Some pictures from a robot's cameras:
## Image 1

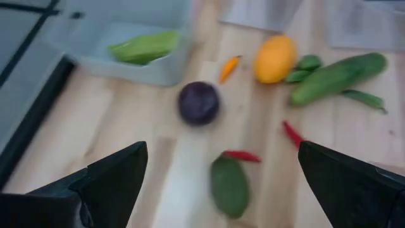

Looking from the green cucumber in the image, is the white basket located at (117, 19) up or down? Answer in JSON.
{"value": "up"}
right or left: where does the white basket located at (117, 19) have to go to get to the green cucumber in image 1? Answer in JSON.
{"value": "right"}
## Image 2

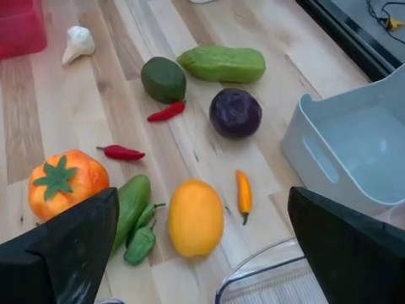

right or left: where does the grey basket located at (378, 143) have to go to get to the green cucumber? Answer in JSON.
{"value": "left"}
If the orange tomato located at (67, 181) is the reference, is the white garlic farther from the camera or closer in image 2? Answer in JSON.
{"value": "farther"}
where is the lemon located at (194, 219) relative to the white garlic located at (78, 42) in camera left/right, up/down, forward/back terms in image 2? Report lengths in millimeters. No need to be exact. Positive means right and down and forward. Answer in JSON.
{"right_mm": 166, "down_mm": 228, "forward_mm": -153}
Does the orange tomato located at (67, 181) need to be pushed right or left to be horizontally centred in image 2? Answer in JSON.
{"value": "right"}
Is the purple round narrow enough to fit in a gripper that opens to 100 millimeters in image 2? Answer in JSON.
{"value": true}
